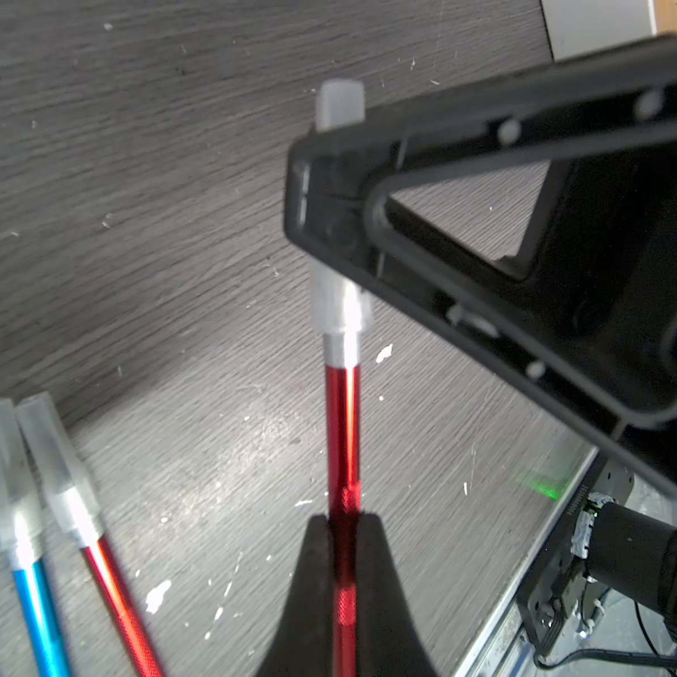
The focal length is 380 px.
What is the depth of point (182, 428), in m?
0.144
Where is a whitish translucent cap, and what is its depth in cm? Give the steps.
Location: (65, 480)
Edges: (35, 395), (87, 544)
Apparent span = sqrt((87 - 35)^2 + (544 - 395)^2) = 158 px
True span ≈ 4.9 cm
Distance from the camera = focal length * true span / apparent span = 380 * 4.9 / 158 = 11.8 cm
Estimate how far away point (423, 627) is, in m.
0.232
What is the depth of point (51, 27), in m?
0.114
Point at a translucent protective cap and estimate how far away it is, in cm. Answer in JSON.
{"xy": [8, 489], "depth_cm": 10.7}
